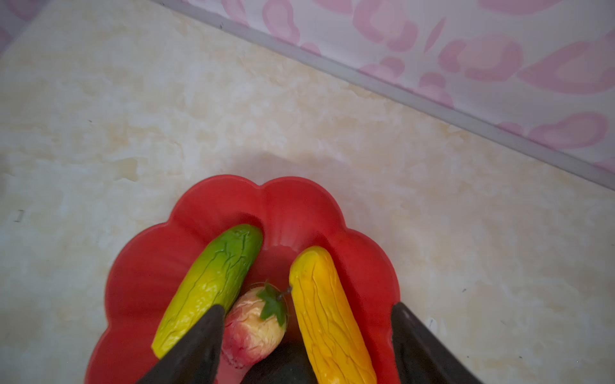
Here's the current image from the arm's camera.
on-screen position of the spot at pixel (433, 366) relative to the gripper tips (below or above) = Below.
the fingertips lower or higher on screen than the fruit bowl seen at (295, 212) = Lower.
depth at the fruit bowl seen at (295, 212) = 21 cm.
